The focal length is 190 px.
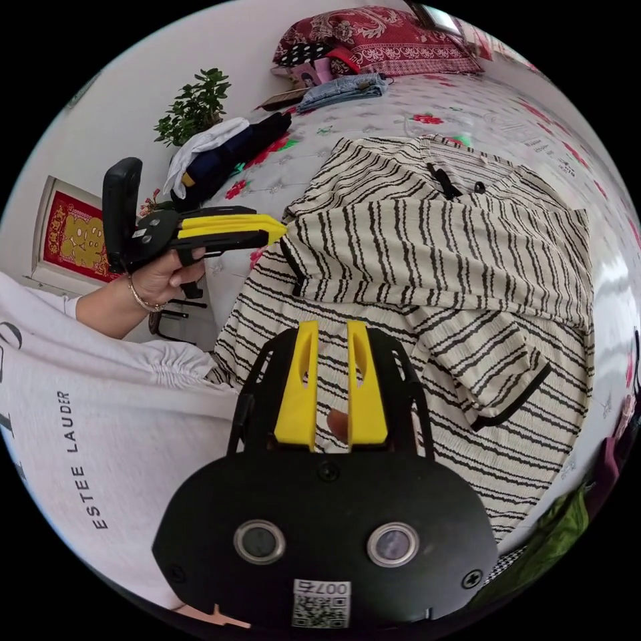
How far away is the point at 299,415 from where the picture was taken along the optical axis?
2.61 inches

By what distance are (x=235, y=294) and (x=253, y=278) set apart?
5.9cm

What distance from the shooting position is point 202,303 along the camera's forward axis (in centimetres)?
216.4

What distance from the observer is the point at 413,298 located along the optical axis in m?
0.236

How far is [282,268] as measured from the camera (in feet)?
1.127

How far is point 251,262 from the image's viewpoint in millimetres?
388

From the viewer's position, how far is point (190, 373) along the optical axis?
269 millimetres

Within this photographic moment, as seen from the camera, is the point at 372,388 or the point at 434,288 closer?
the point at 372,388

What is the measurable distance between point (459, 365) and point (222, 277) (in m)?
0.504

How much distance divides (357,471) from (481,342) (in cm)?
24.9

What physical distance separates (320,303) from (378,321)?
96 millimetres

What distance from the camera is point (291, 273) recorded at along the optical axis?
33.3cm

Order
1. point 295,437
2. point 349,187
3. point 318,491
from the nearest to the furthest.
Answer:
point 318,491 < point 295,437 < point 349,187

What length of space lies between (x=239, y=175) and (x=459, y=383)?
34.79 inches

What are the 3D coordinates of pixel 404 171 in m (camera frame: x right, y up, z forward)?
(0.166, 0.299, 0.270)

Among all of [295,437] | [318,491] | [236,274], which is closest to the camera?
[318,491]

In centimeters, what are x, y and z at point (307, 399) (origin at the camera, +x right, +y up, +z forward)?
(-0.4, -2.9, 7.2)

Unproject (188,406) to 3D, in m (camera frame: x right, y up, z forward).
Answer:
(-0.188, -0.116, 0.221)

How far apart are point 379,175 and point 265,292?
325mm

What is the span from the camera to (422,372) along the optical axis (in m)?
0.222

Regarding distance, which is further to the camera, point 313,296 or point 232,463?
point 313,296

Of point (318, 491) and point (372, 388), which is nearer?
point (318, 491)

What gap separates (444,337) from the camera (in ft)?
0.697
